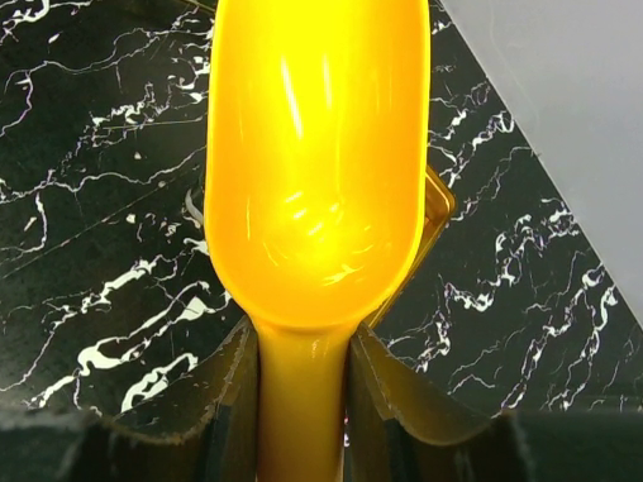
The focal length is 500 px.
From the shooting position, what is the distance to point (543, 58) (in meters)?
0.549

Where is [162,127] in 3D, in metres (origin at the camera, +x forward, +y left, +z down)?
(0.385, 0.123, -0.088)

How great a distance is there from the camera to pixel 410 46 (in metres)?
0.131

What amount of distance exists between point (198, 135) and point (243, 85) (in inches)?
10.94

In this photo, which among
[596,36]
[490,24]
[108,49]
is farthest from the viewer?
[490,24]

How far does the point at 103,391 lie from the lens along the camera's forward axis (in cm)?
31.9

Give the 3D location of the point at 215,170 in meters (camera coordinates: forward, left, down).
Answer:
(0.133, 0.028, -0.019)

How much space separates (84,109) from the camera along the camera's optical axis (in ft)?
1.176

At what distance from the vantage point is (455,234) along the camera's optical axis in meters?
0.512

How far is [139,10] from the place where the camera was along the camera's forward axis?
39.9cm

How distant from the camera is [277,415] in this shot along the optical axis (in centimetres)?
12.0

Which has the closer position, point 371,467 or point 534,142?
point 371,467

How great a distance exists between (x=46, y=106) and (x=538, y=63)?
19.30 inches

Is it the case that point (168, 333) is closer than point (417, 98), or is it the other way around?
point (417, 98)

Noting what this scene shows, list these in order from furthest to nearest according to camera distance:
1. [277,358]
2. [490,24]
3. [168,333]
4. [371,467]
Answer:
[490,24] > [168,333] > [277,358] > [371,467]

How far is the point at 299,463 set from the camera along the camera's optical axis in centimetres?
11.9

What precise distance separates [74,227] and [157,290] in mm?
71

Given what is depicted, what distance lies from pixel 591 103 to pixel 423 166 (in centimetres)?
50.1

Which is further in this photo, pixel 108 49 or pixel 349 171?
pixel 108 49

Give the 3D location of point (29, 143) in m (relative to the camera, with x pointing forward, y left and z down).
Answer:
(0.334, 0.200, -0.067)

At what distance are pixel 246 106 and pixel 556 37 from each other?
1.665 ft

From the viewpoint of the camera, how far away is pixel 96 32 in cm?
37.7

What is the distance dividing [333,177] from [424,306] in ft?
1.168
